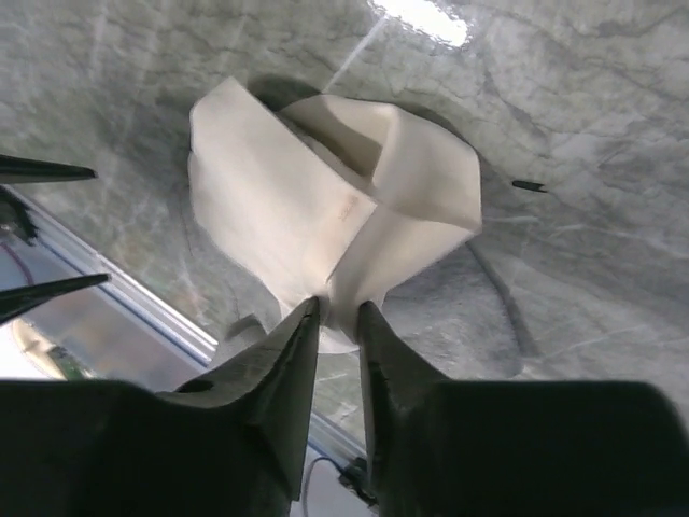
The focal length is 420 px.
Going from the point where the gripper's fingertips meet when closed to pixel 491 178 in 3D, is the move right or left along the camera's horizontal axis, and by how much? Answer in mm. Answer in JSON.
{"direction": "right", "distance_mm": 54}

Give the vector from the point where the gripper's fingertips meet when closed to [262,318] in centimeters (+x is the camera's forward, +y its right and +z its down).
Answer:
(15.2, -5.9, 2.6)

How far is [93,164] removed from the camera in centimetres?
29.5

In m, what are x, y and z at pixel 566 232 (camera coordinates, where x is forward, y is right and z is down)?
(0.145, 0.074, -0.008)

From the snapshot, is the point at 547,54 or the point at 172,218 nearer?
the point at 547,54

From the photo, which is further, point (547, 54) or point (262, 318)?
point (262, 318)

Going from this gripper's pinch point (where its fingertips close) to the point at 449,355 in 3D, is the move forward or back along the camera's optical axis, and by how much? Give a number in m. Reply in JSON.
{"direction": "forward", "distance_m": 0.069}

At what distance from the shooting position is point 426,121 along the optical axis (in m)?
0.14

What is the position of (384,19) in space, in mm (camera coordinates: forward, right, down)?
(133, 10, -75)

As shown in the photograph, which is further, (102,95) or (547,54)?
(102,95)

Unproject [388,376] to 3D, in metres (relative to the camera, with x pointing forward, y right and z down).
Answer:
(0.081, 0.007, 0.023)

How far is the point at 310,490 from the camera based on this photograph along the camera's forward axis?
511 mm

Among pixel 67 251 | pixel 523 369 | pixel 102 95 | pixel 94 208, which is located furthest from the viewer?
pixel 67 251

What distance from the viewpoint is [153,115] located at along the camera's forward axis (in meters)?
0.23

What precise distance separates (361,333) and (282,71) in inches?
4.26

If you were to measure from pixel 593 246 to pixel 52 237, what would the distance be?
49.9 centimetres

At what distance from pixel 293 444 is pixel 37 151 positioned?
35.7cm

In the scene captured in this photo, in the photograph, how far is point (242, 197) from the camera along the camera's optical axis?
14.8cm

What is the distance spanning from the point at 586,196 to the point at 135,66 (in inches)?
8.33

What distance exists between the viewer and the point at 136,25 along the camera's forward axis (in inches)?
7.52

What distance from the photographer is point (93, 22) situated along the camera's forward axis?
8.07 inches

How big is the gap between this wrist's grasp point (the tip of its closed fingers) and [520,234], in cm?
7.2

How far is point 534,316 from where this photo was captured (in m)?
0.17

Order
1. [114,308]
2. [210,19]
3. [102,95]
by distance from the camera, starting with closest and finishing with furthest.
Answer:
[210,19], [102,95], [114,308]

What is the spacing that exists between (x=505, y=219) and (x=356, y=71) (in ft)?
0.25

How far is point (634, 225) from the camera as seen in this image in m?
0.13
